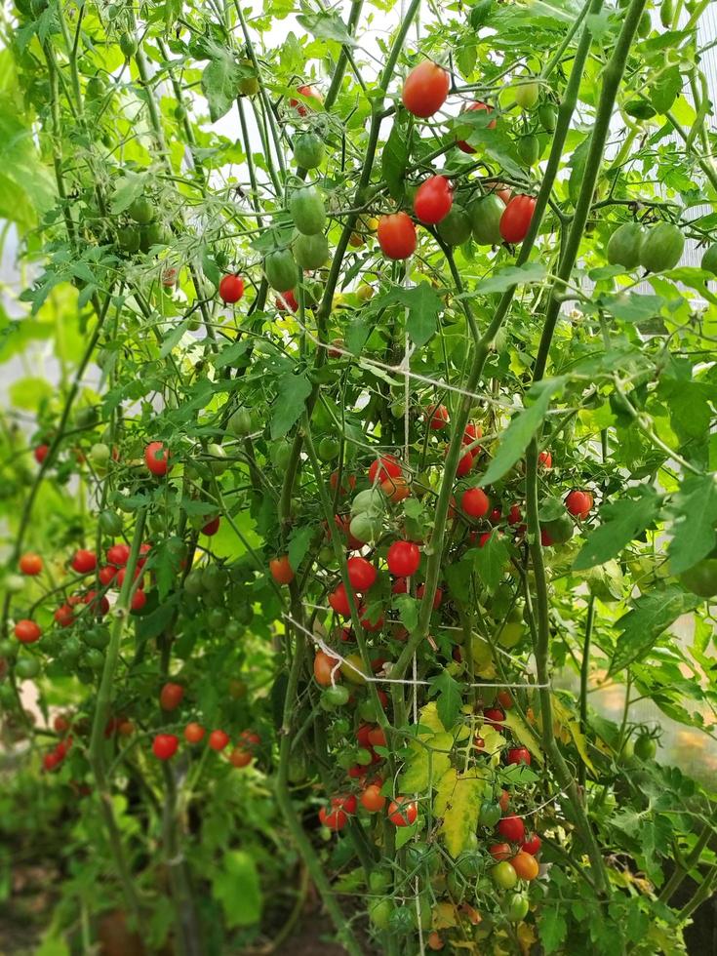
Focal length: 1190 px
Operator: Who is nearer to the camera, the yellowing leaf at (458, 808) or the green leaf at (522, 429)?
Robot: Pretty sure it's the green leaf.
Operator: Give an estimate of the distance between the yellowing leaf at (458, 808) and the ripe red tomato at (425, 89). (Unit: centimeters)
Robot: Around 59.6 centimeters, point to point.
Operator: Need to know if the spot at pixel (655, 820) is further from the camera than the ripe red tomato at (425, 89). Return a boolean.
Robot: true
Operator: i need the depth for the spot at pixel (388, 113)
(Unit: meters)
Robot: It's about 0.917 meters away.
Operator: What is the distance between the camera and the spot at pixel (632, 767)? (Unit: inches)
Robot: The depth is 48.8 inches.
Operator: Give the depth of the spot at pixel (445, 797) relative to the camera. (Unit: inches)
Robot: The camera is 41.0 inches from the spot at pixel (445, 797).
